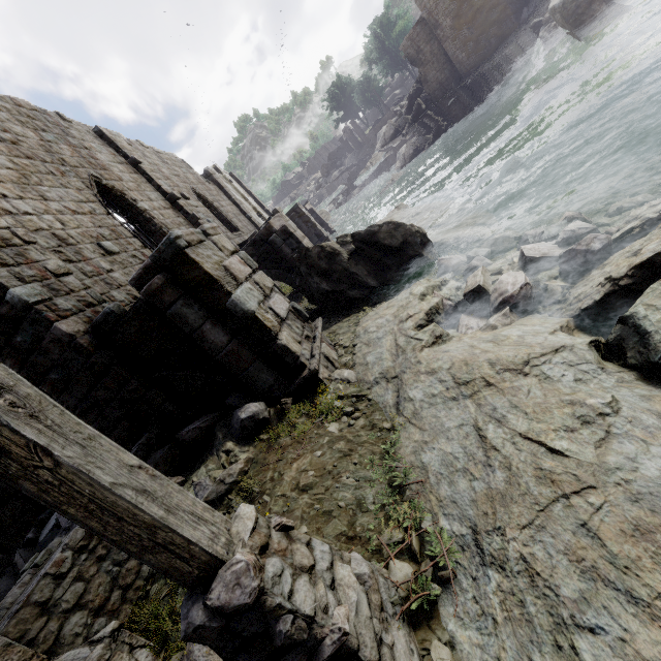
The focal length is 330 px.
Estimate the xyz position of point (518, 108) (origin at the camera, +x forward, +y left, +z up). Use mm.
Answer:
(16438, -9375, 11018)

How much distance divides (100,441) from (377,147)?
54.2 metres

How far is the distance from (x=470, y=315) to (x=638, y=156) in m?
6.23

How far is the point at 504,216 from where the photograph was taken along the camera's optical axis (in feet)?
31.1

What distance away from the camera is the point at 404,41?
34.1 meters

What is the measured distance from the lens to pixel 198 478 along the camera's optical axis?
15.4ft

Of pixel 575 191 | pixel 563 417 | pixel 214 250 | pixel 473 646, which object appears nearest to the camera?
pixel 473 646

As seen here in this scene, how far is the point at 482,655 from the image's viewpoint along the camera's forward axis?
84.2 inches

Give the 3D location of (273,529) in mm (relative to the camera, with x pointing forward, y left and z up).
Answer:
(2270, 394, -1365)

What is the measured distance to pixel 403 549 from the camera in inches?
117

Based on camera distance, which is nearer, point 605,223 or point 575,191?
point 605,223

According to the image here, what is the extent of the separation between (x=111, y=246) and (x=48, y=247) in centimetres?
171

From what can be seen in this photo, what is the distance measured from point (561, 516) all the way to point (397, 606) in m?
1.37

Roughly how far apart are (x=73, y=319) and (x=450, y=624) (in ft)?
20.7

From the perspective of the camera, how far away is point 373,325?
7484 millimetres

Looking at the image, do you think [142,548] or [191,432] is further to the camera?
[191,432]

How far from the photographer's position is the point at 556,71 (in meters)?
15.0

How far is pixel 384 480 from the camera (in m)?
3.68

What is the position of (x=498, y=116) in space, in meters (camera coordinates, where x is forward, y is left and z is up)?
(21.39, -10.86, 13.87)

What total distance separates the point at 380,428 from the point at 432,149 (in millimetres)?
31135

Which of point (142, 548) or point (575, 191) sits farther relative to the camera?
point (575, 191)

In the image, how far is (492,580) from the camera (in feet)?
7.89

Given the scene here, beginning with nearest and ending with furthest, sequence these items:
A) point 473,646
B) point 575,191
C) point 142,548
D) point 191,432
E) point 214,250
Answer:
point 142,548
point 473,646
point 191,432
point 214,250
point 575,191
